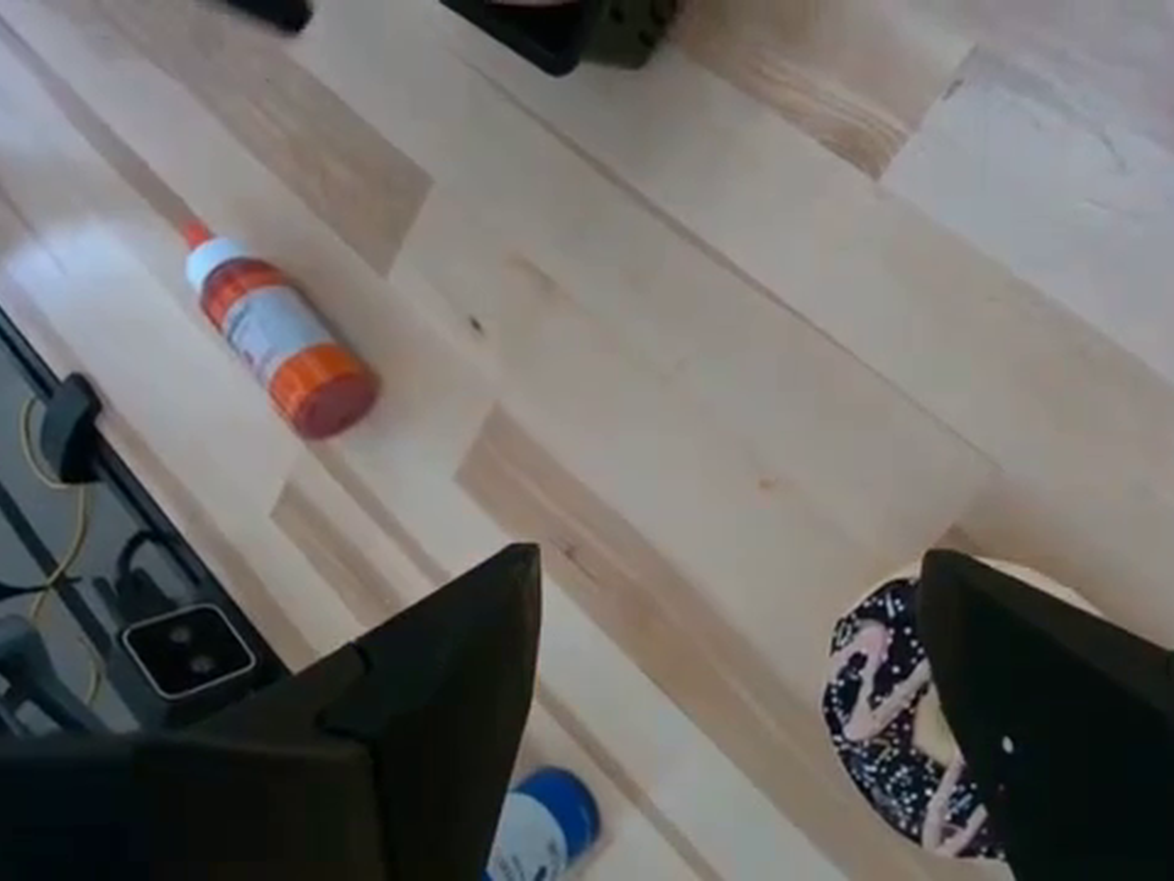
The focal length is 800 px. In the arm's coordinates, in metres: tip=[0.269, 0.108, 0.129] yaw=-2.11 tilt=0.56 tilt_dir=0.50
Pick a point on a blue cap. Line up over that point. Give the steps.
Blue cap: pixel (551, 784)
Where the gripper would land: (928, 471)
Offset right in the picture ≈ -0.132 m
Offset up in the picture ≈ -0.127 m
Picture right, in the arm's axes = (cos(yaw), sin(yaw)) = (cos(-2.11), sin(-2.11)) = (-0.513, -0.858)
Picture up, in the arm's axes = (-sin(yaw), cos(yaw)) = (0.858, -0.513)
Move = offset right × picture right + offset up × picture up = -0.132 × (-0.513, -0.858) + (-0.127) × (0.858, -0.513) = (-0.041, 0.178) m
New position = tip + move = (0.269, 0.108) + (-0.041, 0.178) = (0.228, 0.286) m
Length of the move = √((-0.041)² + 0.178²) = 0.183 m
Lined up before the move (within 0.02 m)? 0.183 ≥ 0.02, so no
